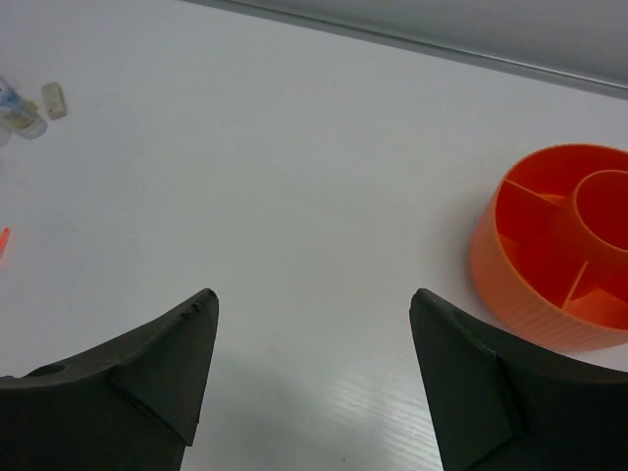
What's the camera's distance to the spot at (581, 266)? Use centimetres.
Somewhere near 26.0 cm.

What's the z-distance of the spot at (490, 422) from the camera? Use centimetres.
Estimated at 8.1 cm.

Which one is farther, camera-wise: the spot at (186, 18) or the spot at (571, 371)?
That would be the spot at (186, 18).

